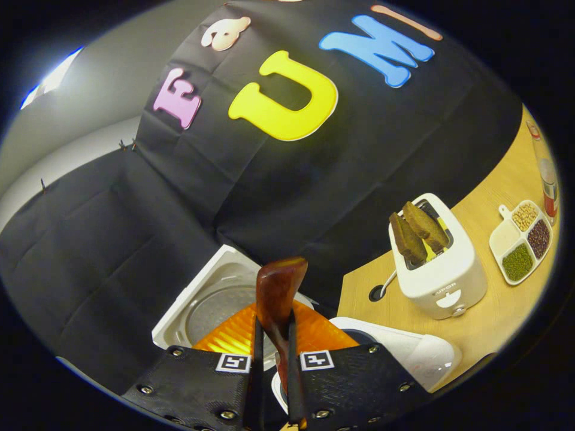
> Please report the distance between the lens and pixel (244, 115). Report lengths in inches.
Roughly 21.3in.
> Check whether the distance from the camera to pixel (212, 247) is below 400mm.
No.
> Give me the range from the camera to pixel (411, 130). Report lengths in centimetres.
Around 40.3cm.
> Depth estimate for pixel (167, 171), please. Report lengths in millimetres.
Depth: 776mm.
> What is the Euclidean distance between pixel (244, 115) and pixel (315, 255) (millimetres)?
roughly 619mm
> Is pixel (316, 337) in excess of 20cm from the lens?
No.
